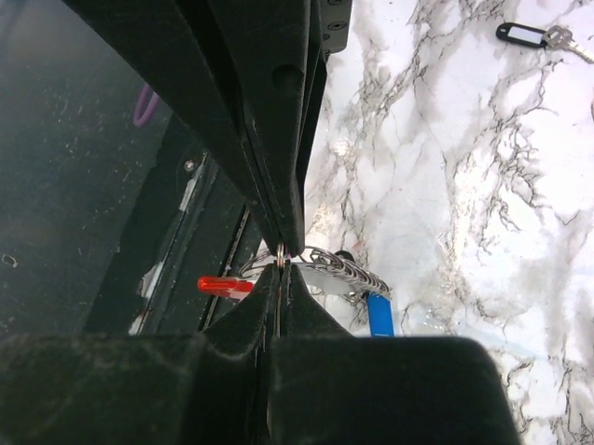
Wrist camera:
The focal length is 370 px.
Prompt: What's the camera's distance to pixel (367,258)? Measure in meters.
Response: 0.331 meters.

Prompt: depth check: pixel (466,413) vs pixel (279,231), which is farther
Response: Pixel (279,231).

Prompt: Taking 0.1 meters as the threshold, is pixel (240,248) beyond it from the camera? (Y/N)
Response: Y.

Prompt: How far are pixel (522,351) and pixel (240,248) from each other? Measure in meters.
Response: 0.261 meters.

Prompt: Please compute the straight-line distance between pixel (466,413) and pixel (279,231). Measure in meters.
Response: 0.113 meters.

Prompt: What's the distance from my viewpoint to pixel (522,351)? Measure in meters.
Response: 0.284 meters.

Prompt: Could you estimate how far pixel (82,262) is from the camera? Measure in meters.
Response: 0.401 meters.

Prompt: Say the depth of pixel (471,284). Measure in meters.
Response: 0.305 meters.

